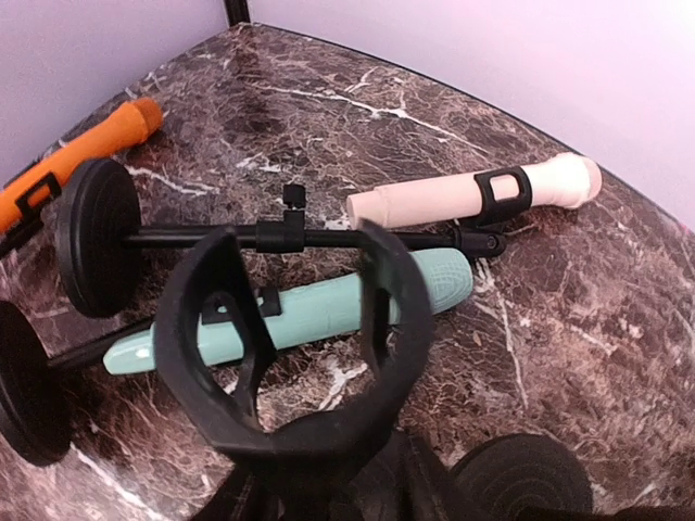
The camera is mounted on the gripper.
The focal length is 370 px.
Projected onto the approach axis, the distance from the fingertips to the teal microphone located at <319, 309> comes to 11 cm.
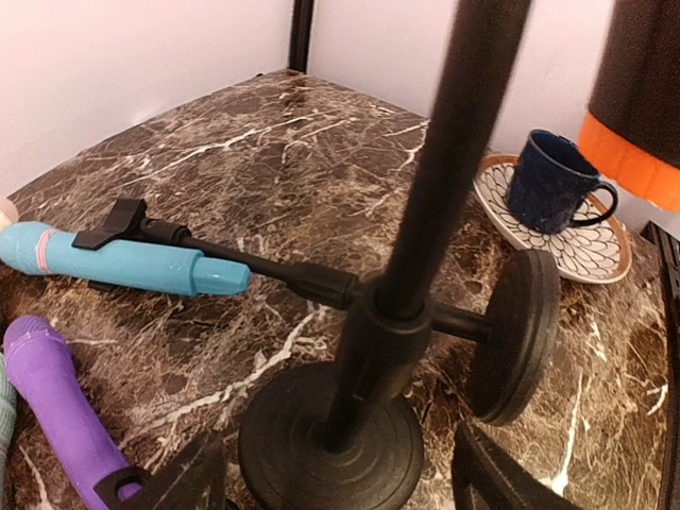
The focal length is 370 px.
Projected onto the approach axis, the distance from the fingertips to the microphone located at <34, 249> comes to 14 cm.
